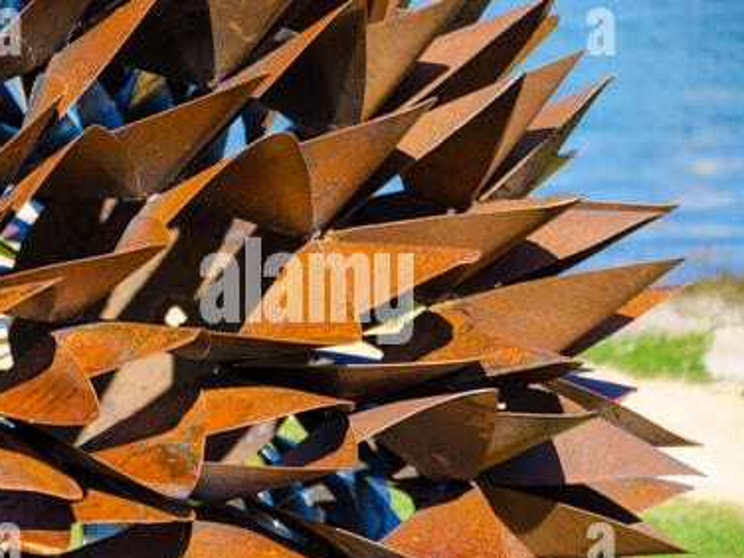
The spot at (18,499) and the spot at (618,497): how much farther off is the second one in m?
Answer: 0.39 meters
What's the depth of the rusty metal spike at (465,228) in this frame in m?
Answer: 1.84 meters
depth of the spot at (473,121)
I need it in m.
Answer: 1.91 meters
